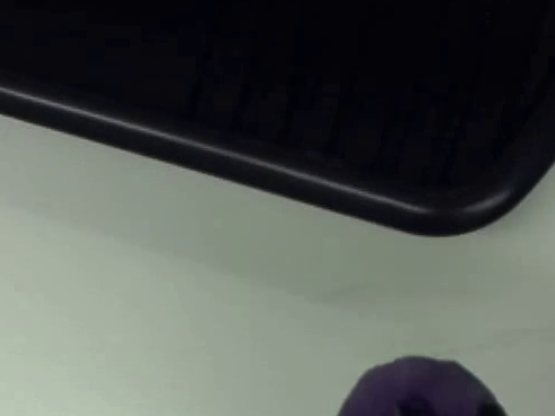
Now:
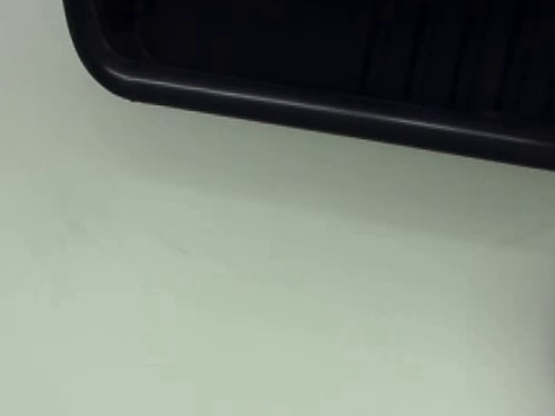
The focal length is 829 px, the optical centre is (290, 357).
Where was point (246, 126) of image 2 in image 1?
[63, 143]
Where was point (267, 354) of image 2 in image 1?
[59, 395]
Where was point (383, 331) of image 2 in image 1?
[190, 381]
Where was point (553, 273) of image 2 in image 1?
[372, 334]
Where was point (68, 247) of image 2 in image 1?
out of view
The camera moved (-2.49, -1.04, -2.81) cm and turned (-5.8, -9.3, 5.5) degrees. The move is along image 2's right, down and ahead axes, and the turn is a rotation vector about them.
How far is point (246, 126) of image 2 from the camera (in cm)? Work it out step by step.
Same point in image 1: (63, 143)
Lens distortion: small
With the camera's turn undone = (63, 143) rotated by (5.8, 9.3, -5.5) degrees = (175, 76)
Disparity in x = 175 - 246 = -71 px
Pixels from centre = 175 - 290 = -115 px
Depth = (focal length * move right - pixels from centre * move ahead) / disparity = (829 * (-2.49) - (-115) * (-2.81)) / (-71) = (-2064.21 - 323.15) / (-71) = -2387.36 / (-71) = 33.6 cm
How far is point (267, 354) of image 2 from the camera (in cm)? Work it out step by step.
Same point in image 1: (59, 395)
Lens distortion: small
With the camera's turn undone = (59, 395) rotated by (5.8, 9.3, -5.5) degrees = (199, 326)
Disparity in x = 199 - 267 = -68 px
Pixels from centre = 199 - 290 = -91 px
Depth = (focal length * move right - pixels from centre * move ahead) / disparity = (829 * (-2.49) - (-91) * (-2.81)) / (-68) = (-2064.21 - 255.71) / (-68) = -2319.92 / (-68) = 34.1 cm
